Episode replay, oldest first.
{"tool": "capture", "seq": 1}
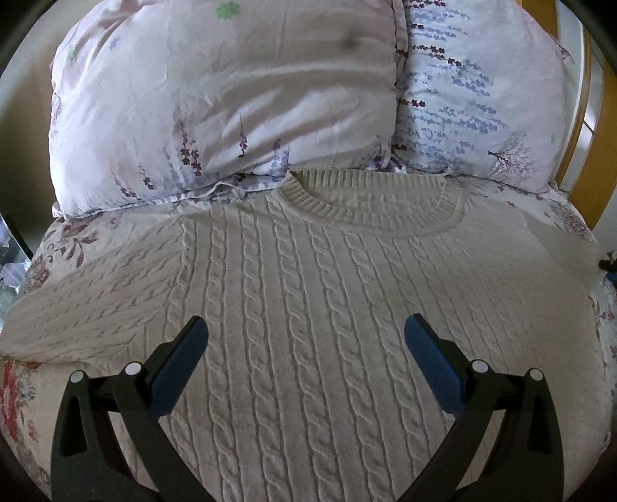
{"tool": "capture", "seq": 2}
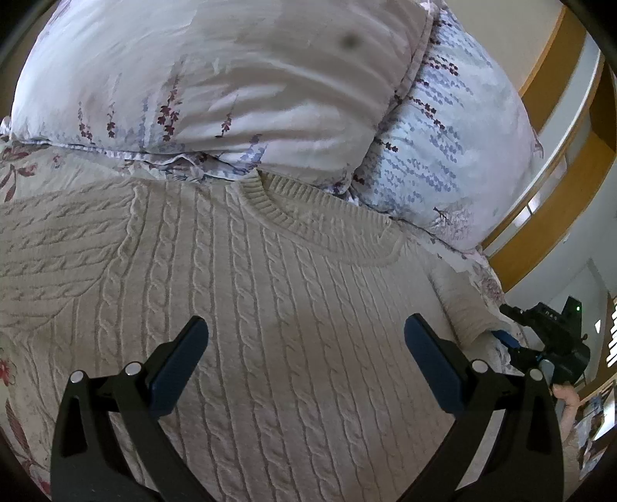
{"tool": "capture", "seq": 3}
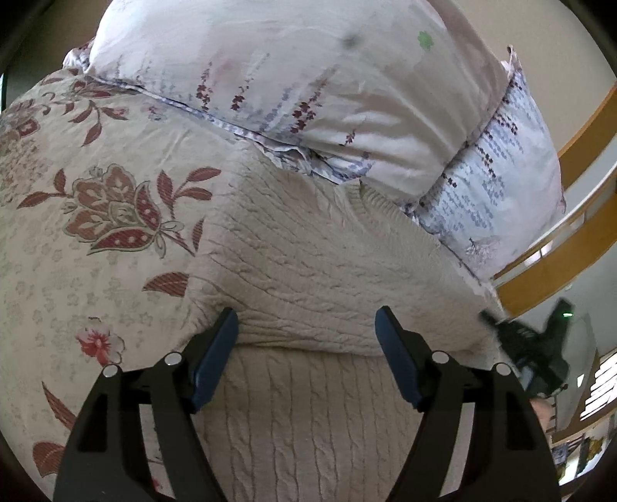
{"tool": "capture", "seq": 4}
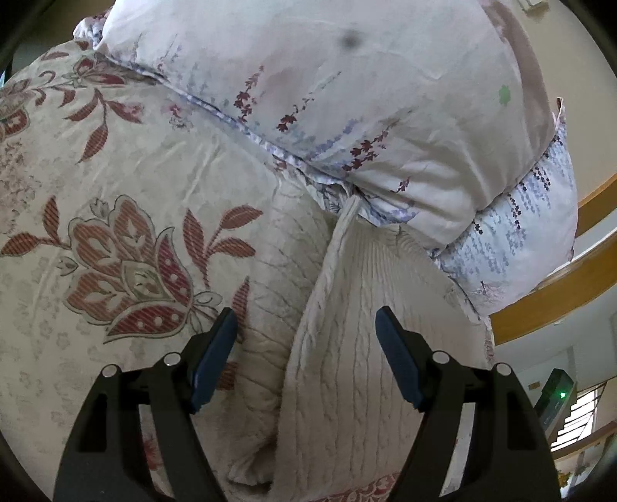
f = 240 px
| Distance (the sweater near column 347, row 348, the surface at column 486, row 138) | 22.9 centimeters |
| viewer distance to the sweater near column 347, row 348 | 15.7 centimeters |
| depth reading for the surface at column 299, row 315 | 14.2 centimeters |
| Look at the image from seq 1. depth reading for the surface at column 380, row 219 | 22.2 centimeters |
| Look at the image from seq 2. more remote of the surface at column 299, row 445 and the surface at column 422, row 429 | The surface at column 422, row 429 |
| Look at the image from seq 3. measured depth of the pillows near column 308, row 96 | 18.8 centimeters |
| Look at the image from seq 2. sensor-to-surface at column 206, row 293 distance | 14.5 centimeters |
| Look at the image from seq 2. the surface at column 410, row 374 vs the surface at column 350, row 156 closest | The surface at column 410, row 374 |
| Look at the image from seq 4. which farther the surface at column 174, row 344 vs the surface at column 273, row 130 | The surface at column 273, row 130 |
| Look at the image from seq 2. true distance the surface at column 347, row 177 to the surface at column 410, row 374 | 23.3 centimeters |
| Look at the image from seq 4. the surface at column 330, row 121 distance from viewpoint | 15.9 centimeters |
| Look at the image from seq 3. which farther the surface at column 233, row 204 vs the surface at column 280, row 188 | The surface at column 280, row 188 |
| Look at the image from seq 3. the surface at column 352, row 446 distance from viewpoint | 11.5 centimeters |
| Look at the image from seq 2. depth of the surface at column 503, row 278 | 128.1 centimeters |
